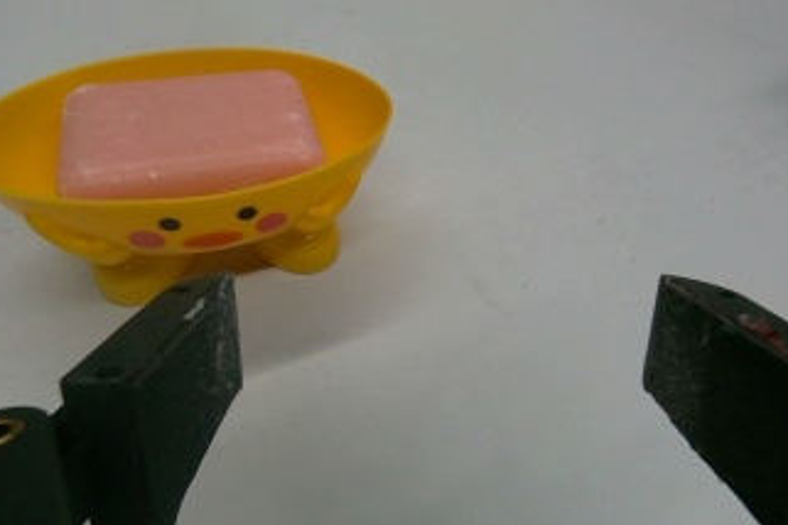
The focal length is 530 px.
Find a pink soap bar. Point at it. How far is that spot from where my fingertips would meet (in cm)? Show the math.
Where the fingertips would meet: pixel (436, 308), depth ≈ 11.4 cm
Pink soap bar: pixel (185, 136), depth ≈ 15.8 cm
Forward = object depth − fingertip depth = 15.8 − 11.4 = 4.4 cm
Right of the fingertips ≈ -7.0 cm
Down from the fingertips ≈ -4.8 cm
Straight-line distance = √(forward² + right² + down²) = √(4.4² + (-7.0)² + (-4.8)²) = 9.6 cm
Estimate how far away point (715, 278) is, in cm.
22.0
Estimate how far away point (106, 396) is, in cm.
6.2
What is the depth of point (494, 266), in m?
0.212
